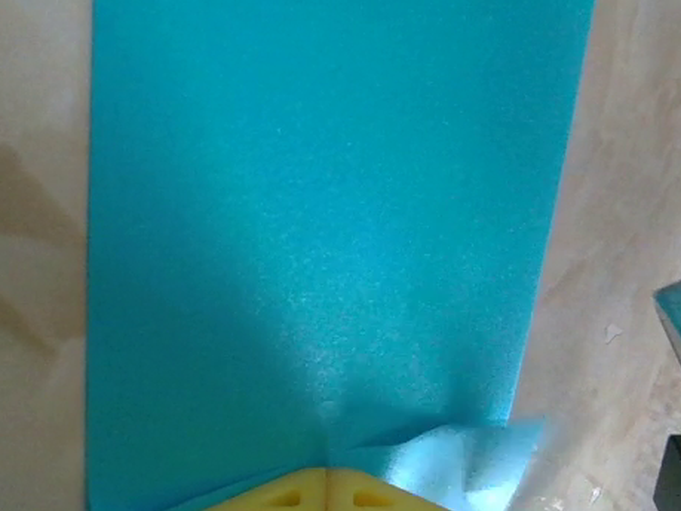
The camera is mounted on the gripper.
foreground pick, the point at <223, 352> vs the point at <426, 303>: The point at <223, 352>
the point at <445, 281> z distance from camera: 11 cm
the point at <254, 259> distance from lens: 7 cm
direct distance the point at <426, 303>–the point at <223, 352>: 4 cm
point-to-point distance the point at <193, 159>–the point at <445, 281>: 6 cm
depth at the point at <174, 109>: 6 cm
